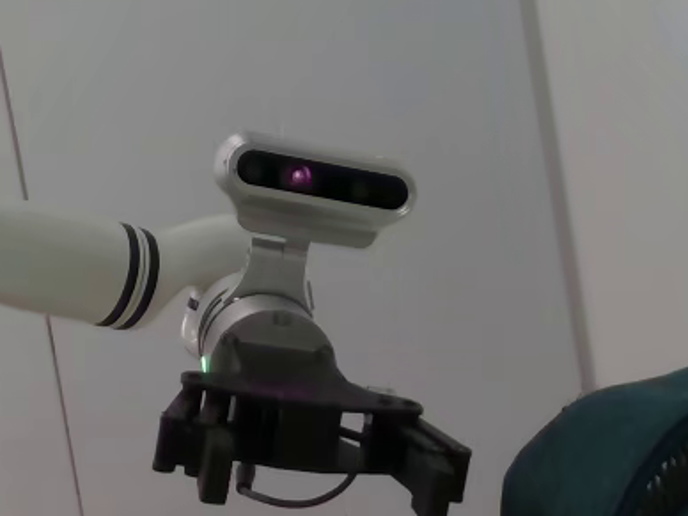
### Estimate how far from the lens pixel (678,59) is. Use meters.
1.05

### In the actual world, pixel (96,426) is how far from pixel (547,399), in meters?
0.65

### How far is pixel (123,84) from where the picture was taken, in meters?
1.52

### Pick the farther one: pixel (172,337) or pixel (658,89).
pixel (172,337)

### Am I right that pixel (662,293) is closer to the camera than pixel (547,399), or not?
Yes

